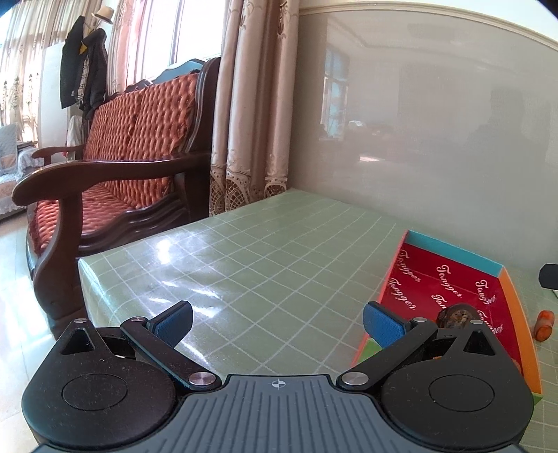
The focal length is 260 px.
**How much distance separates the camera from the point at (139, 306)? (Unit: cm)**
23.4 centimeters

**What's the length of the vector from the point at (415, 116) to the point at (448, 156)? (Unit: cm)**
11.6 centimeters

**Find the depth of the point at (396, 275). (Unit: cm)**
33.3 centimeters

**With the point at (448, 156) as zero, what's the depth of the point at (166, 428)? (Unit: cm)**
-41.9 centimeters

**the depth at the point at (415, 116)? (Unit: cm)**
47.7 centimeters

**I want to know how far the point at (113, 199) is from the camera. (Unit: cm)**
100.6 centimeters

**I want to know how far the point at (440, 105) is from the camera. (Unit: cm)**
43.2 centimeters

